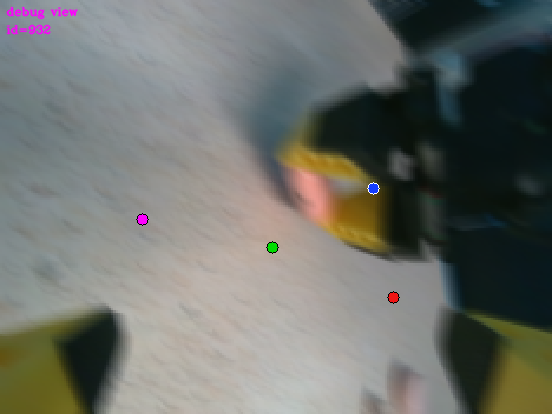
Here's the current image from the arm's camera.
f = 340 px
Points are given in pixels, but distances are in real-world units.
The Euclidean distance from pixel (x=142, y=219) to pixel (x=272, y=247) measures 4.1 inches.
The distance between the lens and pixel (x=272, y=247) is 9.8 inches.
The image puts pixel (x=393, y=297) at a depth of 16.1 inches.
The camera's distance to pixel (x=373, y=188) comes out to 10.2 inches.
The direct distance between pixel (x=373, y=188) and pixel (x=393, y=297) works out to 8.2 inches.
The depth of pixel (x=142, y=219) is 6.8 inches.
